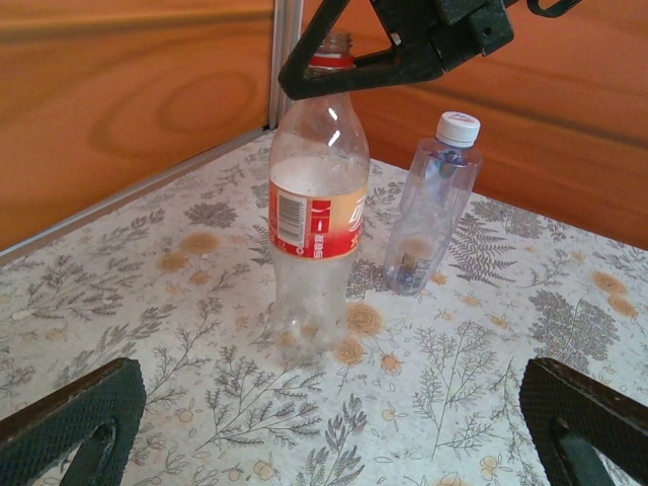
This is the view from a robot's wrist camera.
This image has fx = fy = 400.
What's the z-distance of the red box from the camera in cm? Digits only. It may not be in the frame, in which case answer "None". None
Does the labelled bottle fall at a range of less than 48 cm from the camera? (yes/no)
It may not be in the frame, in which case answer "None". yes
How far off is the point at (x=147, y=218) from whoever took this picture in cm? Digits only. 46.0
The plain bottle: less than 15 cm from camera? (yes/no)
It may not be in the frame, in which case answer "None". no
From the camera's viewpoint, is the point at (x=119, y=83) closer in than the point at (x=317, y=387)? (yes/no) no
